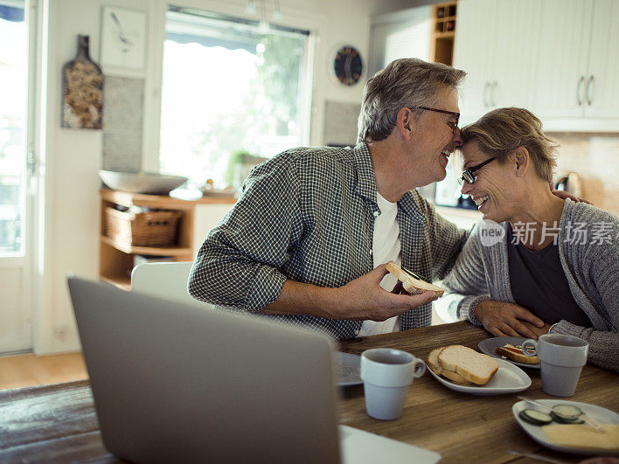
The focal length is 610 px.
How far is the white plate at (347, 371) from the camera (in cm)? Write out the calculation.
Endpoints: (349, 353), (349, 387)
True span ≈ 6.3 cm
Apparent span = 387 − 353 = 34 px
Depth = focal length × true span ÷ apparent span = 610 × 6.3 ÷ 34 = 113.0 cm
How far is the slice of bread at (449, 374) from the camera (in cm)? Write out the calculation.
Endpoints: (438, 348), (462, 385)
True span ≈ 8.3 cm
Apparent span = √((462 − 438)² + (385 − 348)²) = 44 px
Depth = focal length × true span ÷ apparent span = 610 × 8.3 ÷ 44 = 115.1 cm
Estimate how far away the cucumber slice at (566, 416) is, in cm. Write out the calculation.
Endpoints: (549, 413), (584, 413)
True span ≈ 5.4 cm
Apparent span = 584 − 549 = 35 px
Depth = focal length × true span ÷ apparent span = 610 × 5.4 ÷ 35 = 94.1 cm
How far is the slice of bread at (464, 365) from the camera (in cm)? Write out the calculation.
Endpoints: (439, 351), (494, 374)
True span ≈ 11.1 cm
Apparent span = √((494 − 439)² + (374 − 351)²) = 60 px
Depth = focal length × true span ÷ apparent span = 610 × 11.1 ÷ 60 = 112.8 cm
